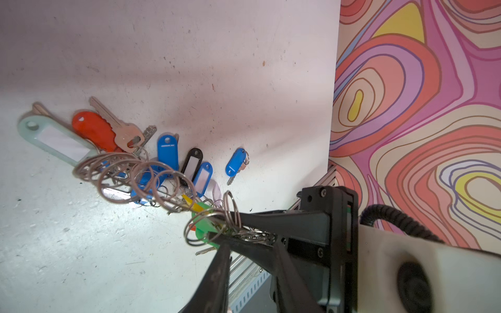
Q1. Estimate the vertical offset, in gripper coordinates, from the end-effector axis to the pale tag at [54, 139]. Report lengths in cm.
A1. The up/down offset of the pale tag at [54, 139] from the tool axis, in gripper coordinates, is 3.3 cm up.

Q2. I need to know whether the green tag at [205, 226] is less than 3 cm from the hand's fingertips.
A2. no

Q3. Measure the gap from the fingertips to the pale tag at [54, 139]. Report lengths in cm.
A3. 17.9 cm from the fingertips.

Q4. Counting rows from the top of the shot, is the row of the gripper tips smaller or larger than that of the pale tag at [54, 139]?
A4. The row number is larger for the gripper tips.

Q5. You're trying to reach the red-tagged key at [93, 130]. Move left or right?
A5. Going by the photo, left.

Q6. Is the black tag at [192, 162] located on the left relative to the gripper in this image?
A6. yes

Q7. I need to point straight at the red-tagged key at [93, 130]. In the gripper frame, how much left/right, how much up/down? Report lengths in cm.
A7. It's 13.9 cm to the left and 3.5 cm up.

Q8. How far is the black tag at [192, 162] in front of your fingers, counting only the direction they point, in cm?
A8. 14.2 cm ahead.

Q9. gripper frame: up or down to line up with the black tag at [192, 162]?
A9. For pointing at the black tag at [192, 162], the required vertical shift in the end effector's frame is down.

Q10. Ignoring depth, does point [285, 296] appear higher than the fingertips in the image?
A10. No.

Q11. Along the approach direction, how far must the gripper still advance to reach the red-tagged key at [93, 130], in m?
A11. About 0.088 m along the axis.

